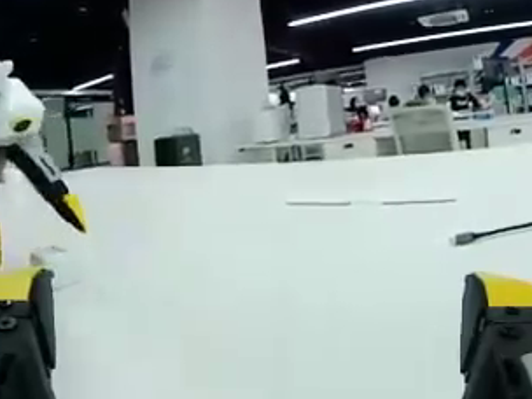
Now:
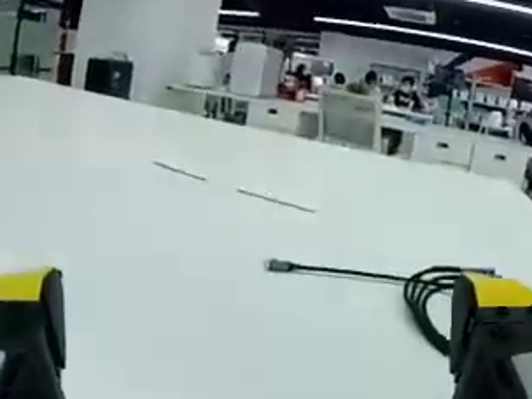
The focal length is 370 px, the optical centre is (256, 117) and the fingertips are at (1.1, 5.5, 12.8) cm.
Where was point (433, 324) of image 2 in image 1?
out of view
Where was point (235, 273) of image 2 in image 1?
[434, 255]
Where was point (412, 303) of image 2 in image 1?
out of view
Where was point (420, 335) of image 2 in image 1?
out of view
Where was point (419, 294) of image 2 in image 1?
out of view
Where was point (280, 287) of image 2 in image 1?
[476, 252]
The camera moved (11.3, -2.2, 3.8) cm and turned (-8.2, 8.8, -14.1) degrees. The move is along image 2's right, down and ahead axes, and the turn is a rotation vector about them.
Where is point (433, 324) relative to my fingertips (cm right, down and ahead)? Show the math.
In image 1: out of view, so can't triangulate
Depth ~ 25.5 cm
Right of the camera ~ 15.2 cm
Down from the camera ~ 17.8 cm
Offset = (right, down, depth) - fingertips = (15.2, 17.8, 25.5) - (1.1, 5.5, 12.8) = (14.1, 12.3, 12.7) cm
Between the fingers? no
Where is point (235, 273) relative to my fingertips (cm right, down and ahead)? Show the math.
In image 1: (434, 255)
Lens distortion: too large to triangulate
Depth ~ 32.0 cm
Right of the camera ~ -1.9 cm
Down from the camera ~ 14.5 cm
Offset = (right, down, depth) - fingertips = (-1.9, 14.5, 32.0) - (1.1, 5.5, 12.8) = (-3.0, 9.0, 19.2) cm
Between the fingers? no
